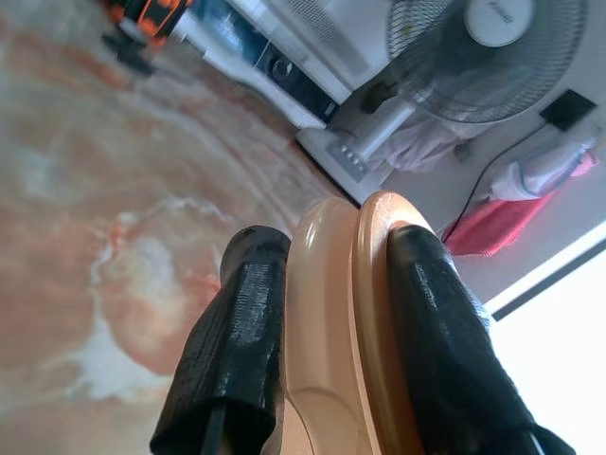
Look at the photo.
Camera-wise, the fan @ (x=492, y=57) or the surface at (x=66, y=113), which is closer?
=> surface at (x=66, y=113)
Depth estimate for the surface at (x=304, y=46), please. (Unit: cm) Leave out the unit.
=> 102
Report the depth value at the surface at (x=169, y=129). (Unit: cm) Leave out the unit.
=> 40
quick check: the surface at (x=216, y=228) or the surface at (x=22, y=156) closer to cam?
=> surface at (x=22, y=156)
